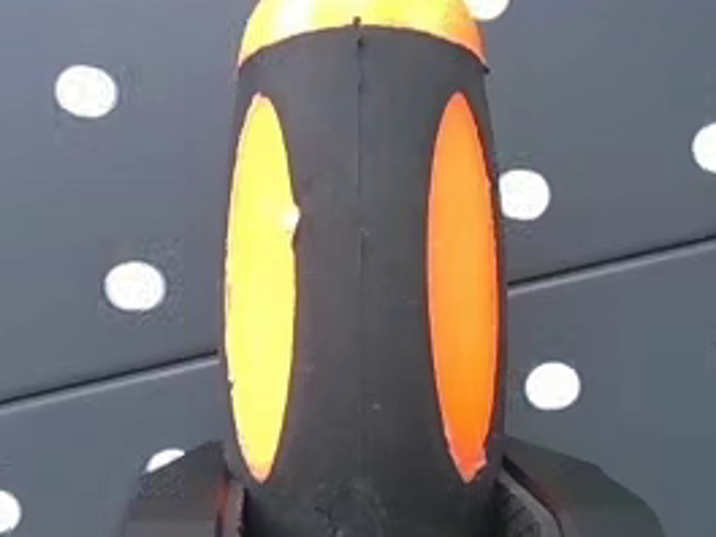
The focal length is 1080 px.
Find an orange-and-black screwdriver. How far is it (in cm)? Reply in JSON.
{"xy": [364, 294], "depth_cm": 8.0}
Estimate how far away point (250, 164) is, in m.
0.09
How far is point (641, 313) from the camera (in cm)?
14.8
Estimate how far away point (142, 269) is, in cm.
14.8
